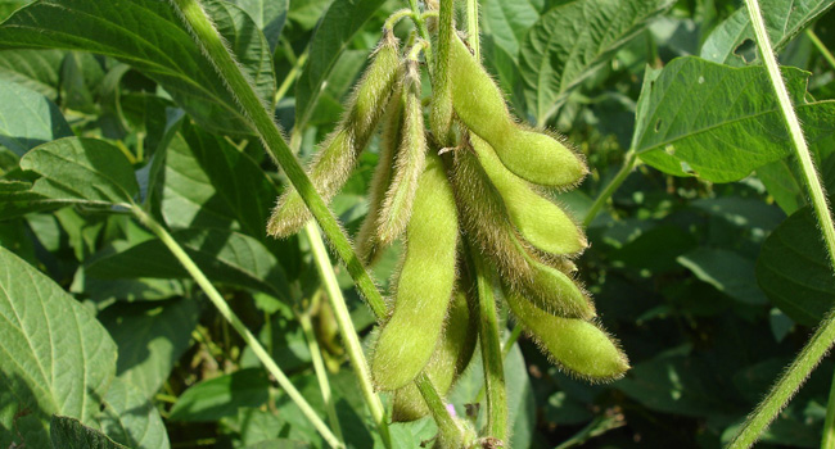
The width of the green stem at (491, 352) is 0.4cm.
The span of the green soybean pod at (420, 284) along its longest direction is 5.0cm.
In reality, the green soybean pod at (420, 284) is 1.2cm wide.
